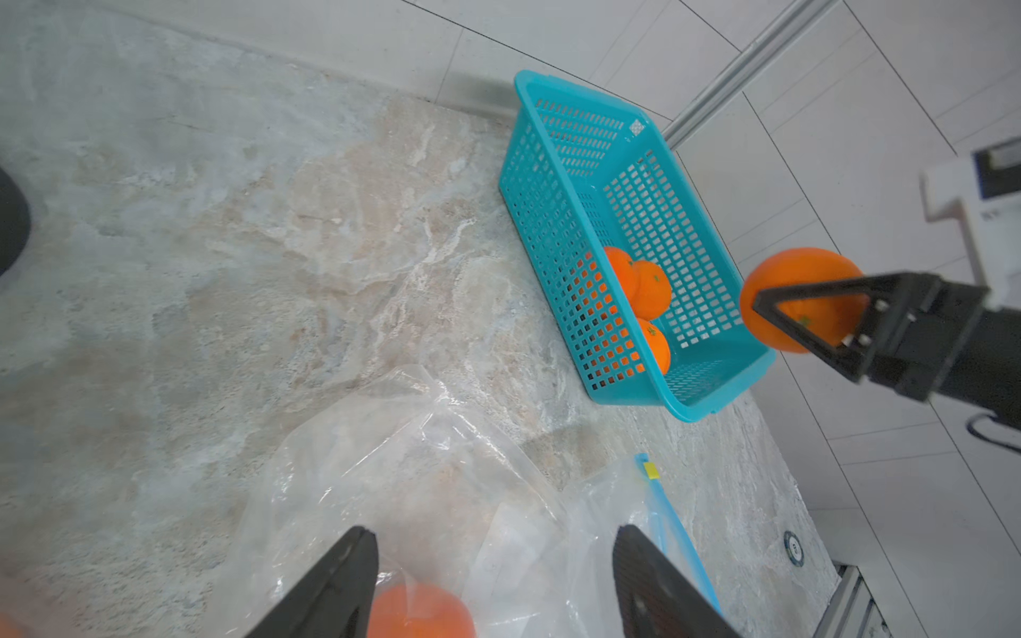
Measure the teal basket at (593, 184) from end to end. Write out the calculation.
Actual size ≈ 35.1 cm
Opposite edges: (546, 76), (701, 417)
Apparent size = √((701 - 546)² + (417 - 76)²) = 375 px
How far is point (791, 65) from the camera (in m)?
0.540
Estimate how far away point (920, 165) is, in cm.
45.4
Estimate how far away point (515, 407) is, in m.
0.329
